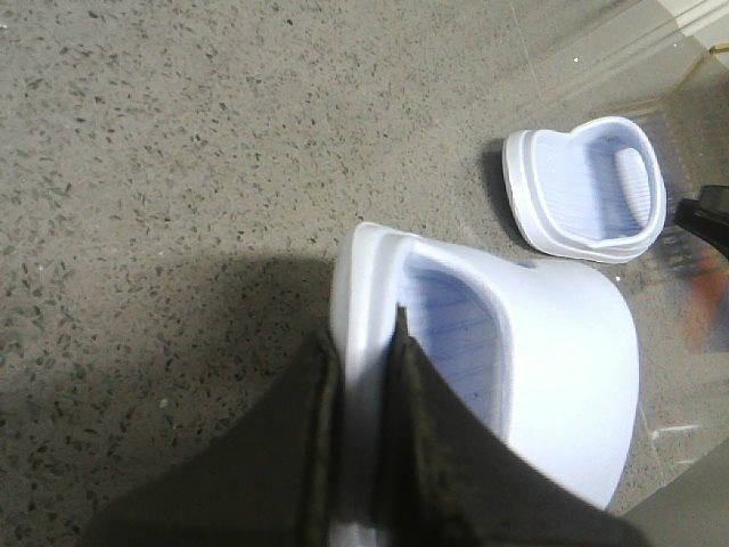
[request] Depth to the surface at <431, 483>, please.
[reply] Approximately 6.9 cm
[request] Distance from camera to the surface at <226, 261>: does it exceed 9 cm?
[reply] Yes
[request] Which is nearer to the camera, would you say: the surface at <538, 45> or the surface at <43, 508>?
[reply] The surface at <43, 508>
[request] How far away from the viewer does the surface at <134, 309> sit?
[reply] Approximately 17.3 cm
[request] distance from camera to the surface at <554, 123>?
[reply] Approximately 45.9 cm
